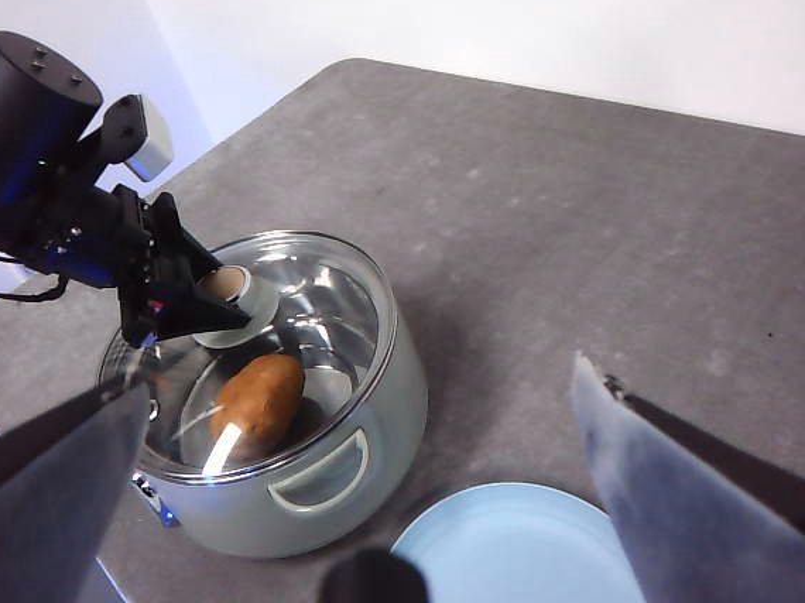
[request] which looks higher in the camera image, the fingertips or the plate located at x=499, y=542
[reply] The fingertips
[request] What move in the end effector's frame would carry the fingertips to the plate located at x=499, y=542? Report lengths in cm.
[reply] Right: 9.9 cm, then down: 28.7 cm, then forward: 24.5 cm
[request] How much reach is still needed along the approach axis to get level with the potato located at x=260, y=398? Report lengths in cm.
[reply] 30.5 cm
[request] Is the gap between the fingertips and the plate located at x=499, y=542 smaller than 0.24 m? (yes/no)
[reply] No
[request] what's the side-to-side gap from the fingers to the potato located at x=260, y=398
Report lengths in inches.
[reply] Left: 3.1 in
